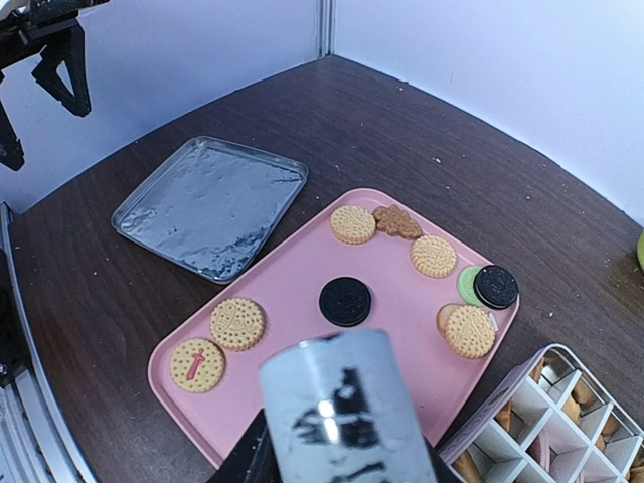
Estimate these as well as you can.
If you compare how far the flower-shaped cookie and the pink tray near (285, 282) are from the gripper's fingertips, which one is closer?
=> the pink tray
how far and which way, in camera directions (left/right, up/down, forward/back), is the white divided box near (544, 448) from the flower-shaped cookie near (394, 221)? (Unit: millimeters) A rough figure will do.
=> right 87 mm / down 170 mm / back 173 mm
